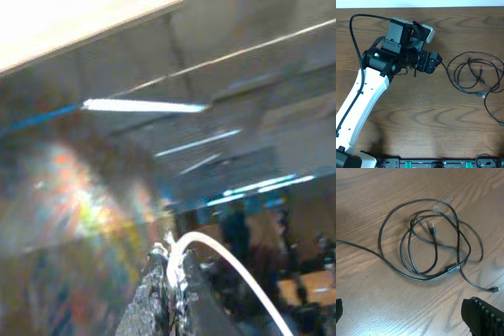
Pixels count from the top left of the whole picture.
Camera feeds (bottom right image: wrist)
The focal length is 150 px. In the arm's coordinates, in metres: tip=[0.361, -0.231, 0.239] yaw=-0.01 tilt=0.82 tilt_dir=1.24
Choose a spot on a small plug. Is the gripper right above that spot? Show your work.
Small plug: pixel (494, 290)
Where the gripper would land: (365, 301)
Offset right in the picture: about 0.354 m
Offset up in the picture: about 0.032 m
Picture right, in the arm's axes = (cos(yaw), sin(yaw)) = (cos(-0.01), sin(-0.01)) = (1.000, -0.010)
Picture up, in the arm's axes = (-sin(yaw), cos(yaw)) = (0.010, 1.000)
Move = offset right * picture right + offset up * picture up = 0.354 * (1.000, -0.010) + 0.032 * (0.010, 1.000) = (0.354, 0.028) m
New position = tip + move = (0.361, -0.231) + (0.354, 0.028) = (0.715, -0.203) m
Distance to move = sqrt(0.354^2 + 0.028^2) = 0.355 m
Lined up (within 0.02 m)? 0.355 >= 0.02, so no
